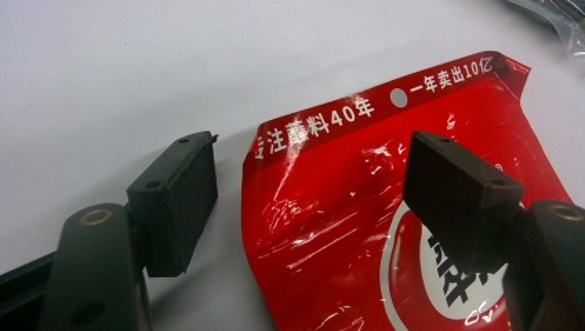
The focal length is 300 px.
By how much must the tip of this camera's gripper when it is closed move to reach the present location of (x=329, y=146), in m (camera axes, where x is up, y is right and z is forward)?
(0.002, 0.008, -0.004)

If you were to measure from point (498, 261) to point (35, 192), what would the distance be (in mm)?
128

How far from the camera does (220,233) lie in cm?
9.8

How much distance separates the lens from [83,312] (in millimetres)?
46

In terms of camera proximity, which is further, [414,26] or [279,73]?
[414,26]

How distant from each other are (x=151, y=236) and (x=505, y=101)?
0.536 feet

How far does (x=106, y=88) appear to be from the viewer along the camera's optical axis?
104 millimetres

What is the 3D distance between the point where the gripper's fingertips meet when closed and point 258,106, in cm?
2.9

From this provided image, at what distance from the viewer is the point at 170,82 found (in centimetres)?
11.2

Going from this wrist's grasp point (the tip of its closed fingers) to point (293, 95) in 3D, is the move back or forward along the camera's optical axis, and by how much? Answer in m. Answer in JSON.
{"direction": "forward", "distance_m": 0.019}

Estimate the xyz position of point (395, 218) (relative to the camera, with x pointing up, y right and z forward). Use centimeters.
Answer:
(-1.9, 3.7, 10.8)

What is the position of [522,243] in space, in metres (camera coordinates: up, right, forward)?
(-0.017, 0.050, 0.064)

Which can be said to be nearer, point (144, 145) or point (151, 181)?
point (151, 181)

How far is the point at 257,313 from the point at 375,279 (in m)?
0.040

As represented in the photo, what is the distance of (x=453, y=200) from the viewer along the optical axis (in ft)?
0.255

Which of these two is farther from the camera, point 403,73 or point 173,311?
point 403,73

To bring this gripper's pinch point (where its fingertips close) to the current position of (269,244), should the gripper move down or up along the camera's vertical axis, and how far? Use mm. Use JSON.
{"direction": "down", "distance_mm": 28}

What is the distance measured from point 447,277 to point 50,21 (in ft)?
0.565

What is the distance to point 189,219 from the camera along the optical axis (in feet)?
0.249

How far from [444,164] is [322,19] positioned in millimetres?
103

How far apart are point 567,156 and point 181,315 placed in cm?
21.1

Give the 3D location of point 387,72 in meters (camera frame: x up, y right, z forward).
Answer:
(0.047, 0.047, 0.149)

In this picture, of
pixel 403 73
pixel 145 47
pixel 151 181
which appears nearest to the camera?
pixel 151 181

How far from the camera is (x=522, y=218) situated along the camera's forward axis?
0.067 metres

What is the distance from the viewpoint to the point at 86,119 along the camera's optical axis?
0.323 ft

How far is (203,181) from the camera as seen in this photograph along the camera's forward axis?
8.5 cm

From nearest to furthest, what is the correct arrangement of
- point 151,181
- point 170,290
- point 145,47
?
point 151,181, point 170,290, point 145,47
